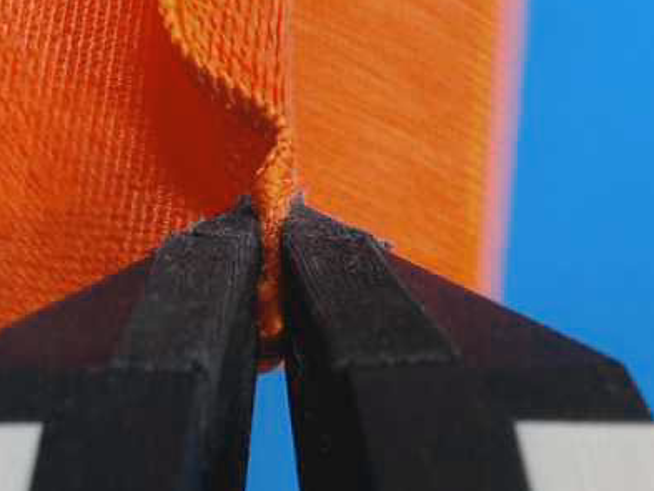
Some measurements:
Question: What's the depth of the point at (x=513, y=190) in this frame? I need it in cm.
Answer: 24.9 cm

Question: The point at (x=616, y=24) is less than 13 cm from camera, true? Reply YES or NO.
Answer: NO

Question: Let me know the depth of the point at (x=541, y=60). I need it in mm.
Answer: 258 mm

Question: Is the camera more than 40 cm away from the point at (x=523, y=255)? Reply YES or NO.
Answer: NO

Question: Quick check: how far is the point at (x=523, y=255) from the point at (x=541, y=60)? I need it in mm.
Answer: 48 mm

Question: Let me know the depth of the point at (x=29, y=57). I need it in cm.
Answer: 18.6 cm

